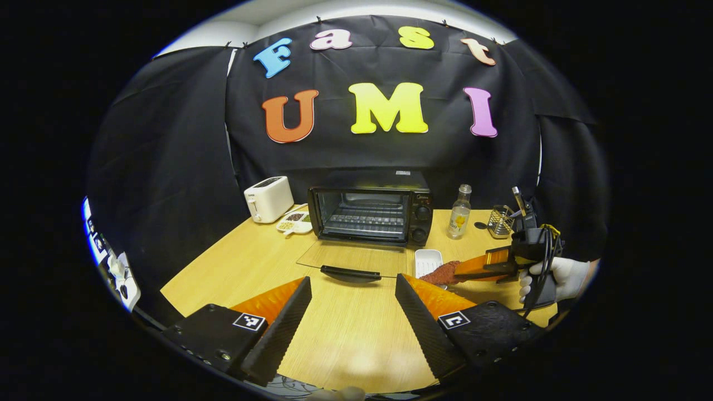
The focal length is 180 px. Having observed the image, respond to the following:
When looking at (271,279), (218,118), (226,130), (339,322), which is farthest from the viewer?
(226,130)

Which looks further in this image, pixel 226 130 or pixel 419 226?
pixel 226 130

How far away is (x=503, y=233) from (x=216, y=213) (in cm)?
123.1

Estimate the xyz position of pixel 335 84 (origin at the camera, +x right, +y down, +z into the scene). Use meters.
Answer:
(-0.085, -0.607, 0.614)

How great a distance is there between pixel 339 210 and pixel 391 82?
0.656 metres

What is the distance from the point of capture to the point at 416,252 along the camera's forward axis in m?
0.396

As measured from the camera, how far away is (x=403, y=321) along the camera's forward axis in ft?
0.830

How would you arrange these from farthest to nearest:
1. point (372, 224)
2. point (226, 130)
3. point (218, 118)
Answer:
point (226, 130)
point (218, 118)
point (372, 224)

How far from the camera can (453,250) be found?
42.4 cm

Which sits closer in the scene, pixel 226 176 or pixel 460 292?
pixel 460 292

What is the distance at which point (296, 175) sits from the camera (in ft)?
2.554

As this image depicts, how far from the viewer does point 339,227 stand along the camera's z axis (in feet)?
1.669

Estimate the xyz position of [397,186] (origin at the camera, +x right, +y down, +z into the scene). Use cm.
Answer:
(10.3, -5.3, 41.9)

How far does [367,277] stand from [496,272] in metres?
0.242

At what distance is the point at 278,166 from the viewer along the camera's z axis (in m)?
0.772

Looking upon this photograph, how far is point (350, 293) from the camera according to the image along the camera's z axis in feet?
1.104

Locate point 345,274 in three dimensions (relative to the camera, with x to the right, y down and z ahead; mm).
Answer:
(-19, 163, 344)

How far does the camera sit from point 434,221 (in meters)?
0.580

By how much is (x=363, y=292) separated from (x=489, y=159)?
785 mm

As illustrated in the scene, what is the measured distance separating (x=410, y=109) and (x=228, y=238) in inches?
36.14

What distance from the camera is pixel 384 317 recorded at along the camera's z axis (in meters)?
0.269

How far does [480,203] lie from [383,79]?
0.777 metres

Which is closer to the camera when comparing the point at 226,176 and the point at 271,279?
the point at 271,279
